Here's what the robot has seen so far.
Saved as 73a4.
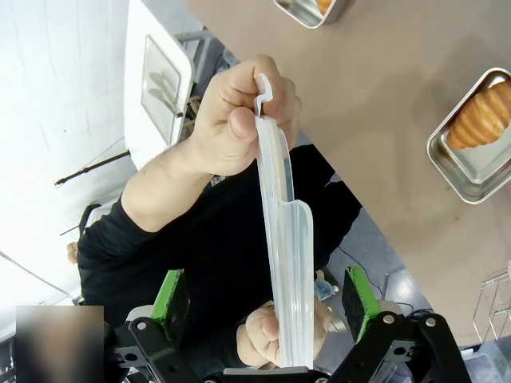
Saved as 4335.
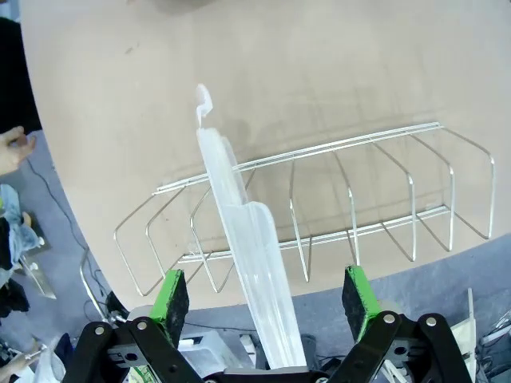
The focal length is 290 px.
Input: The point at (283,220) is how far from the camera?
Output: 0.30 meters
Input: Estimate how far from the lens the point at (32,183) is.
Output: 1.47 meters
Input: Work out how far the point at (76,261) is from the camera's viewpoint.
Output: 1.59 meters
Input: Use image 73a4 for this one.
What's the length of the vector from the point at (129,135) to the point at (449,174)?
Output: 1.74 meters
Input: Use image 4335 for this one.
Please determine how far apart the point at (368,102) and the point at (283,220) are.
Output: 0.14 meters
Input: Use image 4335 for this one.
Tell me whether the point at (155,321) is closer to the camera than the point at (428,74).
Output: yep
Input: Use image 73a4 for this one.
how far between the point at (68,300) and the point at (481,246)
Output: 5.87 meters
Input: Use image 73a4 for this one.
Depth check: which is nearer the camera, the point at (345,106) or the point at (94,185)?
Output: the point at (345,106)
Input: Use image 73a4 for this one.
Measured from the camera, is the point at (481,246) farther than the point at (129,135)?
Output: nope
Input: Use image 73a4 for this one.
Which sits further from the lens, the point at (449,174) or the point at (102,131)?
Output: the point at (102,131)
